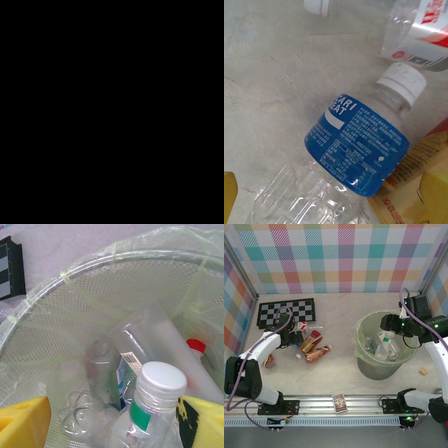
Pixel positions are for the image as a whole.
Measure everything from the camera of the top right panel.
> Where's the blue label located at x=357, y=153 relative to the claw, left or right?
right
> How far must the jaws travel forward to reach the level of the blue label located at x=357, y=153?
1.6 centimetres
